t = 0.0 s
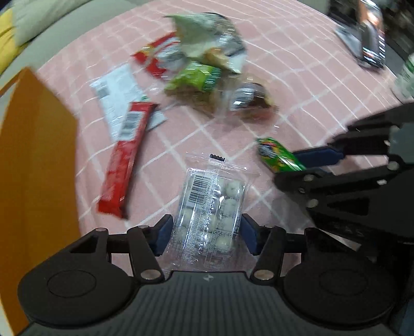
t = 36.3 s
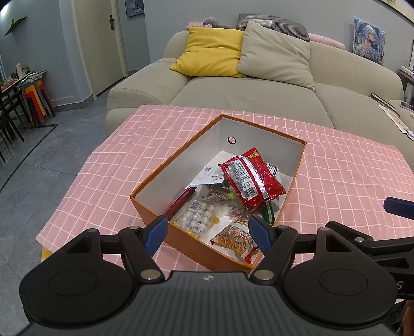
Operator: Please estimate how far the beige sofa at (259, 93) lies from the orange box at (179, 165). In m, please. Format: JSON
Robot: {"result_m": 0.61}
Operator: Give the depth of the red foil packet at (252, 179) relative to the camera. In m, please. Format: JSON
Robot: {"result_m": 0.35}
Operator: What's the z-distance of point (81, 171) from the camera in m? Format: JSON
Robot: {"result_m": 0.49}
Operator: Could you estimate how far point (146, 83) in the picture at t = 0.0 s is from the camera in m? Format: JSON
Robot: {"result_m": 0.21}
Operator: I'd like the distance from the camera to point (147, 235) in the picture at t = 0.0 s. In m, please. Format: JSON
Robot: {"result_m": 0.10}
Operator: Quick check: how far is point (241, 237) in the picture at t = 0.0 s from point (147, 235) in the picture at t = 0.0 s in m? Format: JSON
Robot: {"result_m": 0.08}
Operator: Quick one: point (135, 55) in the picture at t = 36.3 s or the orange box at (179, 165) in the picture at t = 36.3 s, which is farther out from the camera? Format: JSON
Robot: {"result": "point (135, 55) in the picture at t = 36.3 s"}
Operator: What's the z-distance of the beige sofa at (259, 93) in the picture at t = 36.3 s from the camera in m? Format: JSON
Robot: {"result_m": 0.79}
